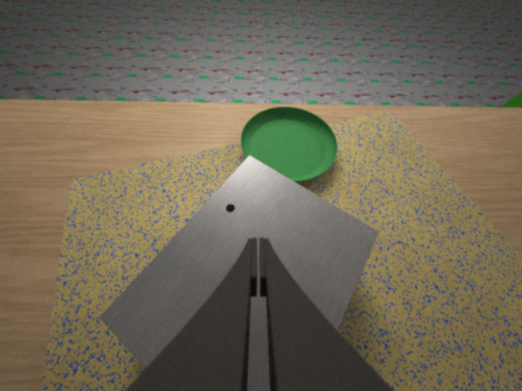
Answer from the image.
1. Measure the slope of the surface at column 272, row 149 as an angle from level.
0°
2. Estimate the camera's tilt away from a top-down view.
27°
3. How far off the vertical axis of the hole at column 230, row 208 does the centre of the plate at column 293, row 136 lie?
16 centimeters
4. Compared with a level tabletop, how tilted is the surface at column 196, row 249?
0°
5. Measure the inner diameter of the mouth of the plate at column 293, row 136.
15 centimeters
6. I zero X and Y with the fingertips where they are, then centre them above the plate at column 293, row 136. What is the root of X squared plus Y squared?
20 centimeters
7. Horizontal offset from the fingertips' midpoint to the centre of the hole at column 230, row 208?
6 centimeters
